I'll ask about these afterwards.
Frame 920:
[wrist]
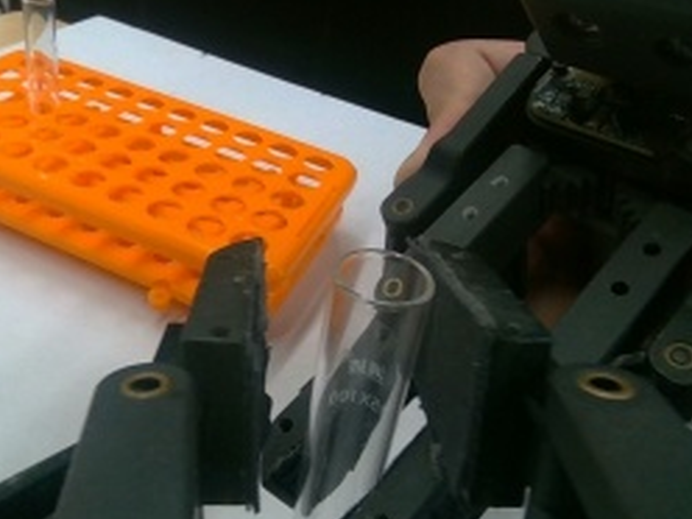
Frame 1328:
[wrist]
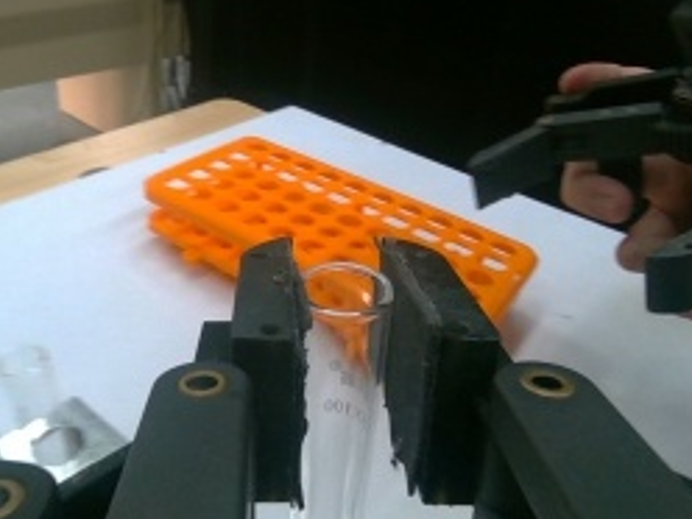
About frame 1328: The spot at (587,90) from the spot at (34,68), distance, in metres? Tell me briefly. That's roughly 1.658 metres.
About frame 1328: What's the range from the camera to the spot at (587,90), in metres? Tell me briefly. Approximately 0.295 metres.
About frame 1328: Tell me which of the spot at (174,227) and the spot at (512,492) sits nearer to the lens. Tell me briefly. The nearer one is the spot at (512,492).
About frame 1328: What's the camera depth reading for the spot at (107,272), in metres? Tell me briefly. The depth is 0.392 metres.
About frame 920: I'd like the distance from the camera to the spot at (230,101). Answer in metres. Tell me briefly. Maybe 0.479 metres.
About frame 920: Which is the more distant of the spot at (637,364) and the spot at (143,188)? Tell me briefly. That's the spot at (143,188).
